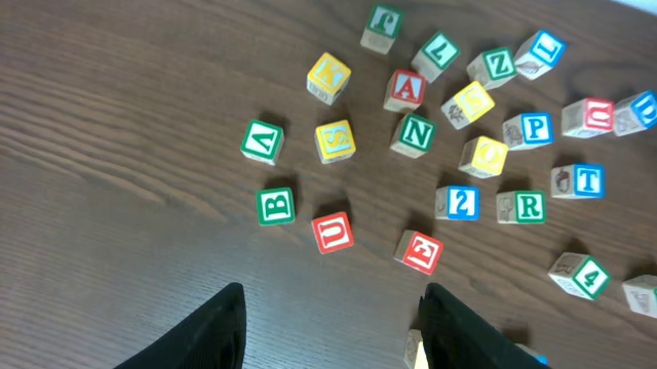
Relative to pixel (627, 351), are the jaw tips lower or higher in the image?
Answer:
In the image, the jaw tips appear higher than pixel (627, 351).
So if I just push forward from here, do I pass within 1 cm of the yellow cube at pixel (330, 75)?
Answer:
No
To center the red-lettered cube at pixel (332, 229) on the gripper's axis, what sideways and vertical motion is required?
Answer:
The gripper should go 0.1 cm to the right and 8.9 cm down.
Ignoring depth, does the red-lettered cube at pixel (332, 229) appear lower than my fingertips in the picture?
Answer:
No.
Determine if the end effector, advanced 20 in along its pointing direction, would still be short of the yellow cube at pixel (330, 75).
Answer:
No
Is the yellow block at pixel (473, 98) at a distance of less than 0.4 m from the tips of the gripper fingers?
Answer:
Yes
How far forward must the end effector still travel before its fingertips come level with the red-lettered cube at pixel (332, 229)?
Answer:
That'd be 17.1 cm.
